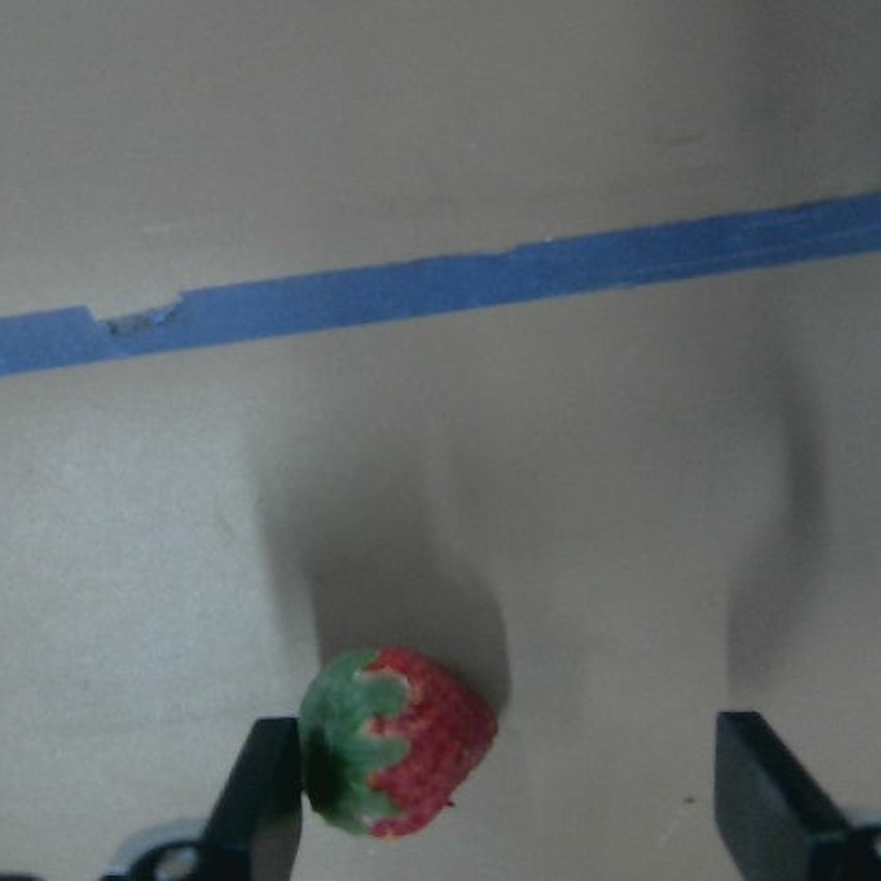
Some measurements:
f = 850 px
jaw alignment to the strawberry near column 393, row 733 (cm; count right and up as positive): -1.9, 1.3
